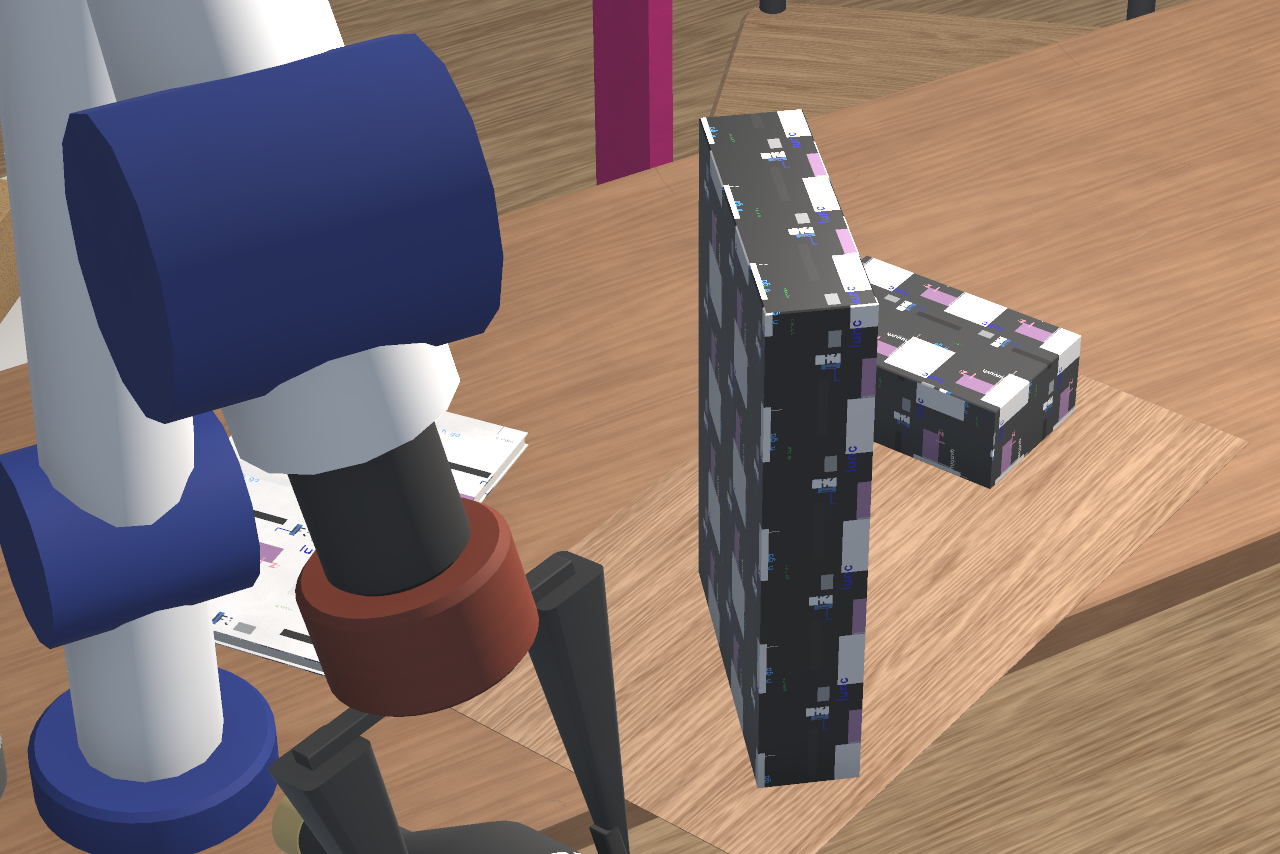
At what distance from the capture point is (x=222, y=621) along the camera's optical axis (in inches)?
70.98

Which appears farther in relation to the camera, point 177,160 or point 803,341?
point 803,341

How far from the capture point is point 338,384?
986 mm

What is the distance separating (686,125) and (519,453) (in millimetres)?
2095

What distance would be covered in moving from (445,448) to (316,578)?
0.87 meters

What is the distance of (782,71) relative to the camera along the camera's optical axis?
317.3cm

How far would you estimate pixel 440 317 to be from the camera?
988 mm

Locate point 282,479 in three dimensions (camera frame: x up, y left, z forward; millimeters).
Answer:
(-32, 218, 1914)

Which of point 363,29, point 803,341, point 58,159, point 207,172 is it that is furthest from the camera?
point 363,29

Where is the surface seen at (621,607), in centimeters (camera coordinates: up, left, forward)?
(-10.5, 1.1, 182.5)

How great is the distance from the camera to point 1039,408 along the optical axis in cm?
193.2

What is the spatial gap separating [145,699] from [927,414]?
541mm

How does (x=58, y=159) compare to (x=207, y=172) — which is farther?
(x=58, y=159)

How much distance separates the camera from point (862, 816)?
116.07 inches

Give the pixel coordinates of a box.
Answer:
(784, 443)

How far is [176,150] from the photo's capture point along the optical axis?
37.25 inches

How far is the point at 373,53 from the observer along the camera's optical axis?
988 mm

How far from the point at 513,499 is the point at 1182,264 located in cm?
51.3
